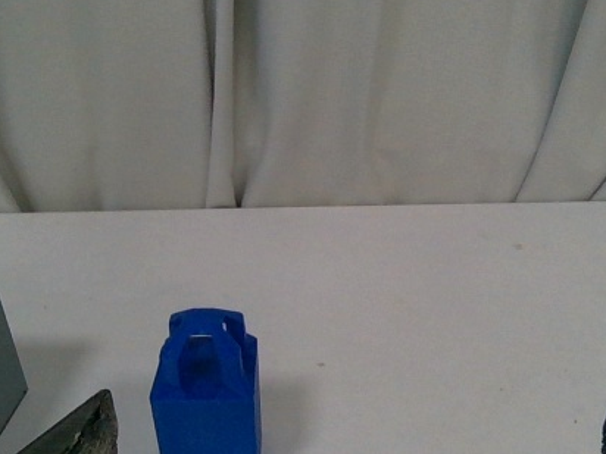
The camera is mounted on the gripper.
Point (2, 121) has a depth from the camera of 22 inches.
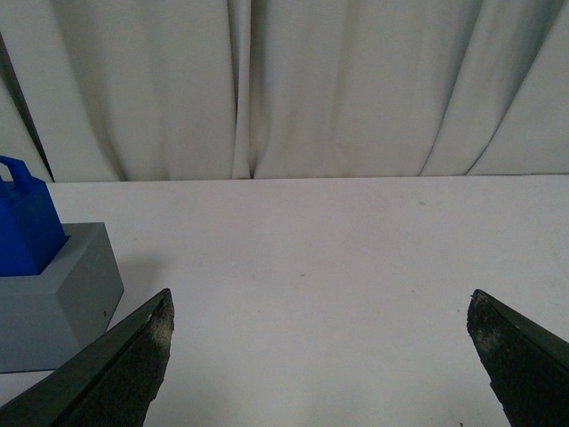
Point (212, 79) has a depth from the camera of 19 inches.
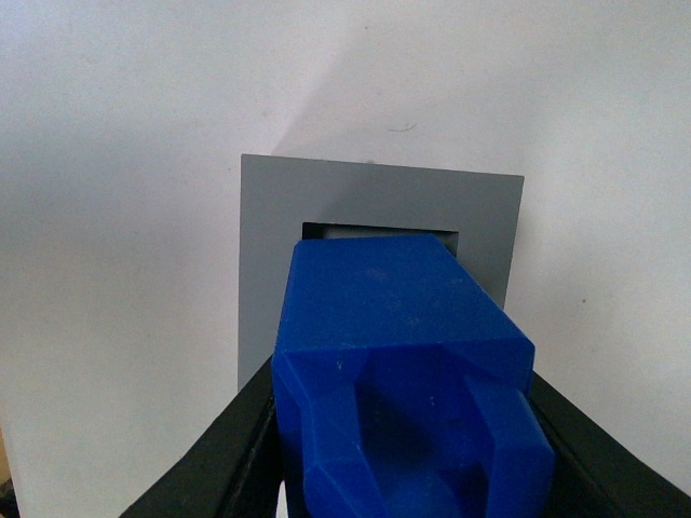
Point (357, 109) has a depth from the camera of 8 inches.
